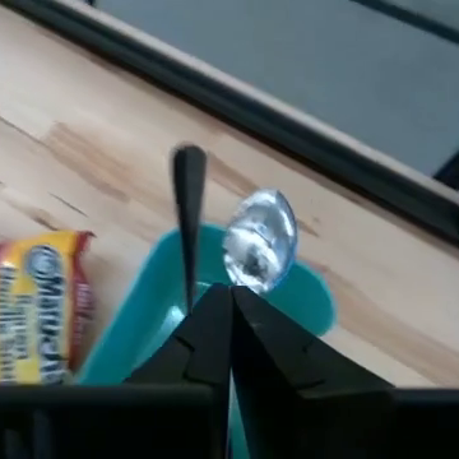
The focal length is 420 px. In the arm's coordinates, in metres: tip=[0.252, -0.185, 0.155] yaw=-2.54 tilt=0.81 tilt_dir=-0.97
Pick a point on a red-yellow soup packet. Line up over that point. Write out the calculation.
Red-yellow soup packet: pixel (4, 292)
Where the gripper would land: (211, 378)
Gap right in the image ≈ -0.113 m
Gap up in the image ≈ 0.038 m
Image right, in the arm's axes = (cos(yaw), sin(yaw)) = (cos(-2.54), sin(-2.54)) = (-0.824, -0.566)
Image up, in the arm's axes = (-sin(yaw), cos(yaw)) = (0.566, -0.824)
Move = gap right × image right + gap up × image up = -0.113 × (-0.824, -0.566) + 0.038 × (0.566, -0.824) = (0.115, 0.033) m
Goal = tip + move = (0.252, -0.185) + (0.115, 0.033) = (0.367, -0.152) m
Distance to move = √(0.115² + 0.033²) = 0.120 m
Lined up to begin with (within 0.02 m)? 0.120 ≥ 0.02, so no
